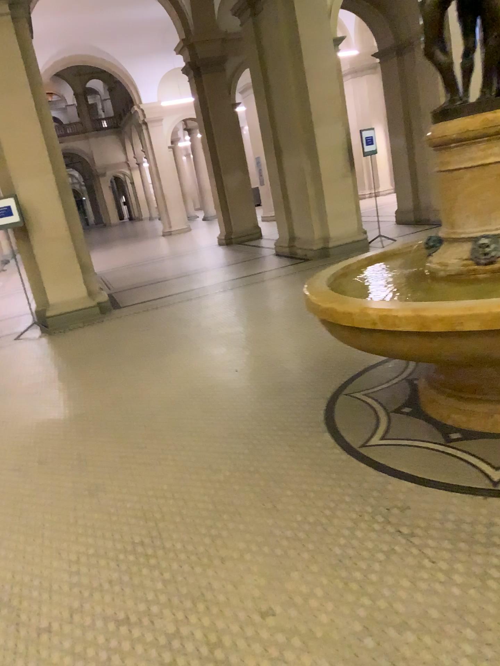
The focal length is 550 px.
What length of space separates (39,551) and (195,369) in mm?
2212

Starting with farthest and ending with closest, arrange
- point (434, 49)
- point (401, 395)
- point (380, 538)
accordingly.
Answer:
1. point (401, 395)
2. point (434, 49)
3. point (380, 538)

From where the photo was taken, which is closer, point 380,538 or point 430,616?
point 430,616

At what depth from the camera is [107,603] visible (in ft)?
6.78

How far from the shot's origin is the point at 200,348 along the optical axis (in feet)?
16.4

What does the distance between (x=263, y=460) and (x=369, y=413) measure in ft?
2.27

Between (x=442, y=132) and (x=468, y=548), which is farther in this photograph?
(x=442, y=132)

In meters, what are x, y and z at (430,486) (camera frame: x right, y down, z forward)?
(0.78, 0.69, 2.38)

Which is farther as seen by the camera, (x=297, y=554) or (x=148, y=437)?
(x=148, y=437)

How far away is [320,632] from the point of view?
5.78 feet

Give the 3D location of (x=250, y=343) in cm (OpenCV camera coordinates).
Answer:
(1, 16, 488)

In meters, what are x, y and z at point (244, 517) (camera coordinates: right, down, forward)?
(-0.02, 0.84, 2.42)

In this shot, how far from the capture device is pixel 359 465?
2.66 meters

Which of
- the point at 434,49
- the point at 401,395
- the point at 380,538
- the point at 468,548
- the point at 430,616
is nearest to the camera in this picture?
the point at 430,616

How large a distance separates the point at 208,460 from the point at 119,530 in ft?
2.14

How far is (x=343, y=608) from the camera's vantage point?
1.83 meters

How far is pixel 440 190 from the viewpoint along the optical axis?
2.76m

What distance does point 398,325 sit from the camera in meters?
2.27

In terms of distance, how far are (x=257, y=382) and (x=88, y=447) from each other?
1248 mm

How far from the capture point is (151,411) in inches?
152

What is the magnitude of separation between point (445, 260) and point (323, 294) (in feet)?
2.12

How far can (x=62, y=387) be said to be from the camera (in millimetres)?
4750

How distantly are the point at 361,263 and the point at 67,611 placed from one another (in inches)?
98.2
